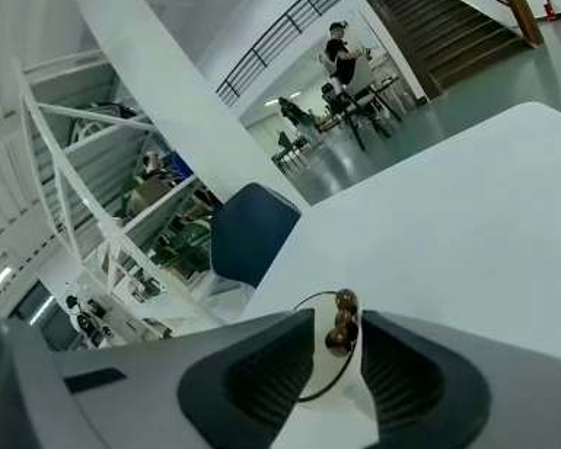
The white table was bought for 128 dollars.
Can you tell me whether the spot at pixel (440, 64) or the spot at (341, 321) is closer to the camera? the spot at (341, 321)
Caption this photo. A gripper reaches over a white table in a large workshop with stairs and shelving.
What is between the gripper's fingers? Some shiny brown round objects are between the gripper's fingers, along with a white container with a dark rim.
Say the depth of the spot at pixel (265, 225). 2.9 feet
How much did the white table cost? The white table cost 128 dollars.
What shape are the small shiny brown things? Round, like balls
If I'm looking through this camera, how far away is the spot at pixel (426, 127)? 4.7 feet
Find the distance between the spot at pixel (440, 64) and the spot at pixel (265, 225). 9.2 feet
